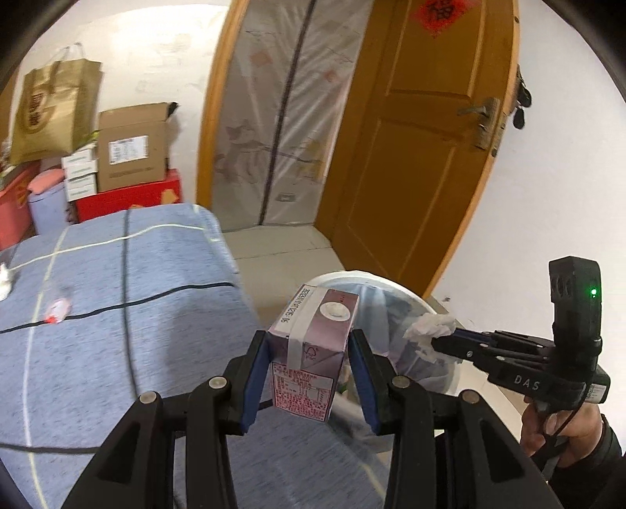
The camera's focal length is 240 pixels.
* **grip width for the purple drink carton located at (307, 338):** 1.4 inches
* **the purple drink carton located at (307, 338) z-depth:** 4.2 inches
